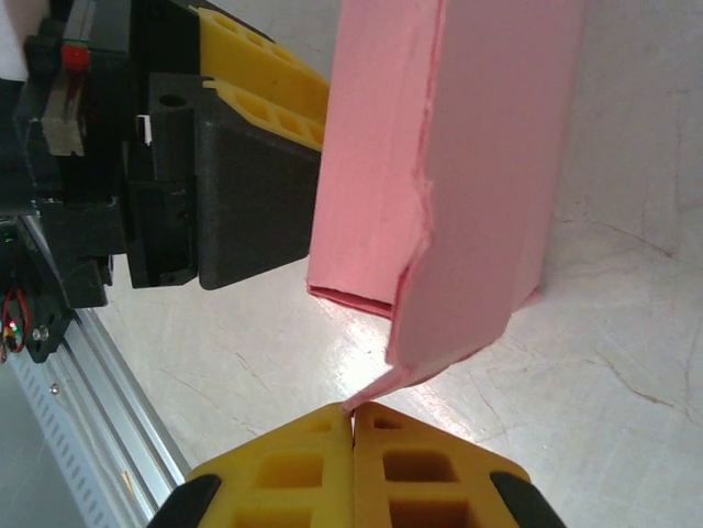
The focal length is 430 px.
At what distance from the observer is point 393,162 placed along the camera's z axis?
8.8 centimetres

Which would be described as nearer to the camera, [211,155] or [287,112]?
[211,155]

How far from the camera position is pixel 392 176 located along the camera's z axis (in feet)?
0.289

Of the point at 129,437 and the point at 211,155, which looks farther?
the point at 129,437

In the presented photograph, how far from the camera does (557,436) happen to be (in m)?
0.176

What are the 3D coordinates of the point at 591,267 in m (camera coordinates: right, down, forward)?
(0.097, 0.001, 0.169)

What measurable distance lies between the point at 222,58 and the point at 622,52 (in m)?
0.151

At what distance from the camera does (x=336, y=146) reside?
10.2cm

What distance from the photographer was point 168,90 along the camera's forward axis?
0.107 m

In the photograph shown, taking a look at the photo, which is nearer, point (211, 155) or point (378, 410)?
point (378, 410)

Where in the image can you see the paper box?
(461, 165)

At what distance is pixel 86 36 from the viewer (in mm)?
107

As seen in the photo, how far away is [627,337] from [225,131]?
6.31 inches

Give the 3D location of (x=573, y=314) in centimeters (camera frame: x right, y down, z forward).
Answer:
(9.1, 1.9, 17.2)

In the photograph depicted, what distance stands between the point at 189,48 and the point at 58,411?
36.2cm

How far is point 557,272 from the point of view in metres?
0.175

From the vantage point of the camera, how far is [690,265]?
0.503 ft
